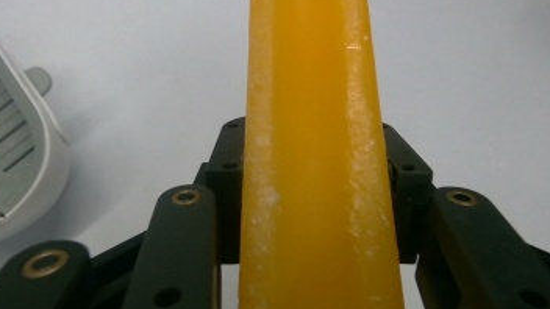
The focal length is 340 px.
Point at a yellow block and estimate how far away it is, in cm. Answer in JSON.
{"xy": [321, 292], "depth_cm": 6.7}
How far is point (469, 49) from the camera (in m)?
0.292
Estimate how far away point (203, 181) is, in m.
0.088
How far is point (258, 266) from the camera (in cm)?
6.9
